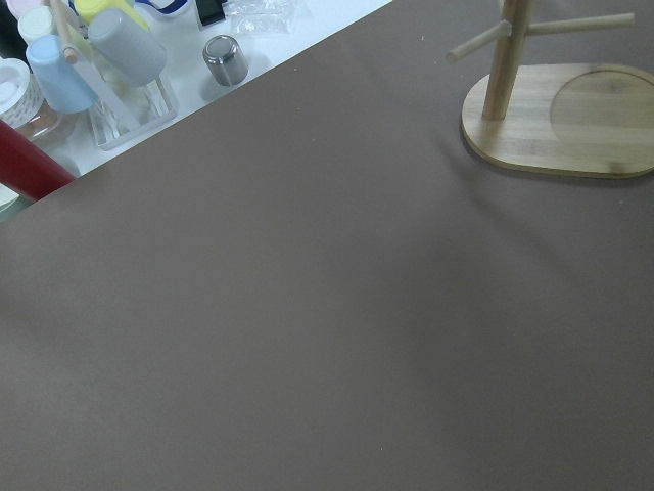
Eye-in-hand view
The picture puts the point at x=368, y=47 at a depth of 596 millimeters.
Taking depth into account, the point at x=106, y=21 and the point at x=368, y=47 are 344 millimeters apart.
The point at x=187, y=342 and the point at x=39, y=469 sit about 189 millimeters from each other.
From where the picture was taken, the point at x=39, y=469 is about 471 millimeters away.
